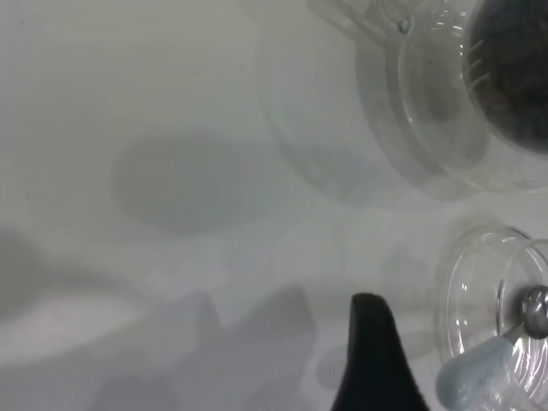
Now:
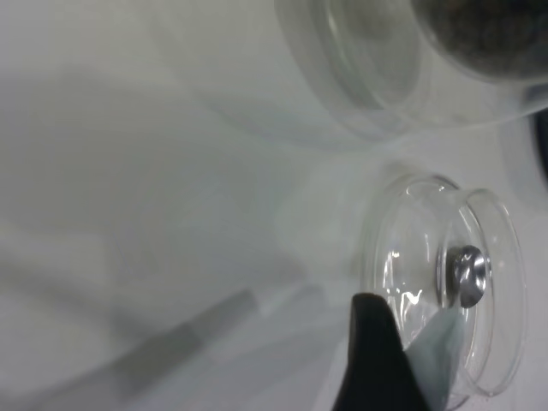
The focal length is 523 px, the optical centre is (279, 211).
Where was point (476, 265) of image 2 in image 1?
[546, 300]
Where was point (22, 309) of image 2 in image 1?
[203, 324]
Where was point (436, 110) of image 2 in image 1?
[506, 169]
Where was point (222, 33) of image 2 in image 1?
[324, 134]
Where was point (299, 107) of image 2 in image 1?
[382, 180]
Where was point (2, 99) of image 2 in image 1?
[192, 196]
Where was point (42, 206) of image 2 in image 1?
[213, 260]
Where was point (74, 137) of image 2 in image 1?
[231, 215]
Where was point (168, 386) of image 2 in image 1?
[287, 381]
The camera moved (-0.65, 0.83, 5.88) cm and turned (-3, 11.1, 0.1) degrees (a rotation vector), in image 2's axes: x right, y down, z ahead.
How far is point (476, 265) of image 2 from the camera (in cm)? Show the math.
Same point in image 1: (546, 300)
Lens distortion: small
Corrected for the turn = (546, 300) rotated by (3, -11.1, -0.1) degrees = (427, 266)
Parallax in x = 427 - 476 = -49 px
Pixels from centre = 427 - 279 = 148 px
Depth = (focal length * move right - pixels from centre * move ahead) / parallax = (523 * (-0.65) - 148 * 5.88) / (-49) = (-339.95 - 870.24) / (-49) = -1210.19 / (-49) = 24.7 cm
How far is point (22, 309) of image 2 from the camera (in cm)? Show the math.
Same point in image 1: (203, 324)
Lens distortion: small
Corrected for the turn = (203, 324) rotated by (3, -11.1, -0.1) degrees = (97, 301)
Parallax in x = 97 - 22 = 75 px
Pixels from centre = 97 - 279 = -182 px
Depth = (focal length * move right - pixels from centre * move ahead) / parallax = (523 * (-0.65) - (-182) * 5.88) / 75 = (-339.95 - (-1070.16)) / 75 = 730.21 / 75 = 9.7 cm
